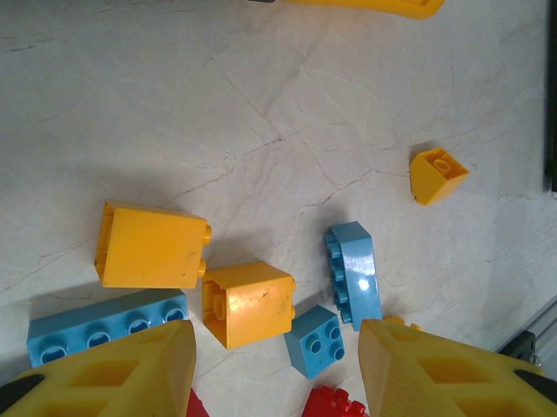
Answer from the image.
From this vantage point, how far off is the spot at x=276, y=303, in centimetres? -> 17.7
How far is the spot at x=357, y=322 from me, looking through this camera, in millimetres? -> 217
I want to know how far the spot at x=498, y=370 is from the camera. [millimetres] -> 63
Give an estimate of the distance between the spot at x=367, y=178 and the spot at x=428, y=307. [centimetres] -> 14.9
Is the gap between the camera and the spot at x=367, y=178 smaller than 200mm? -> Nope
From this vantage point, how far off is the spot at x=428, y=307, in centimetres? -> 31.1
